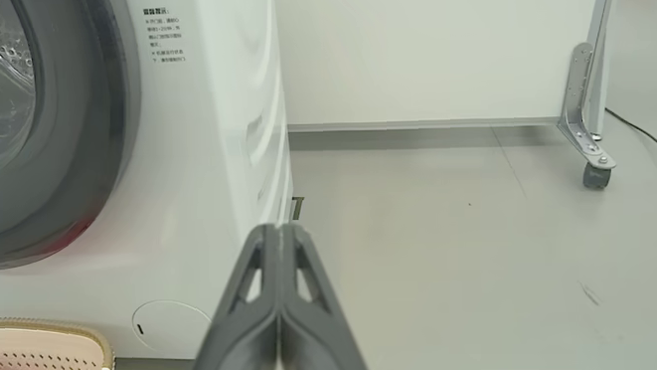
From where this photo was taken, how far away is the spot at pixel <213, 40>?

~15.8 inches

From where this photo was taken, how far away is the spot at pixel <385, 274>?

~31.1 inches

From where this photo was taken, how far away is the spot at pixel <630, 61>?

~61.1 inches

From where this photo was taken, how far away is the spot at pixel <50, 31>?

~13.9 inches

